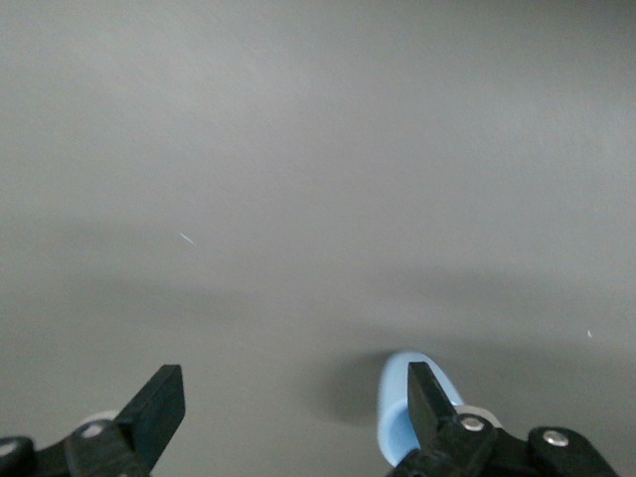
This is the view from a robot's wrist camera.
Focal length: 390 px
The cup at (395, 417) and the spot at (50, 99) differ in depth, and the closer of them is the cup at (395, 417).
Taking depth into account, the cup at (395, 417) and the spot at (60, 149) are 42cm apart.
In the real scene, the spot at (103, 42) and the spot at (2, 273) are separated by 28cm, point to point.
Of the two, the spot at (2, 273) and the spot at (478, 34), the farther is the spot at (2, 273).
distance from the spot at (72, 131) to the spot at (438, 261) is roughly 40cm
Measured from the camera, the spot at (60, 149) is 40cm away.
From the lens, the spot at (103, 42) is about 37cm away.
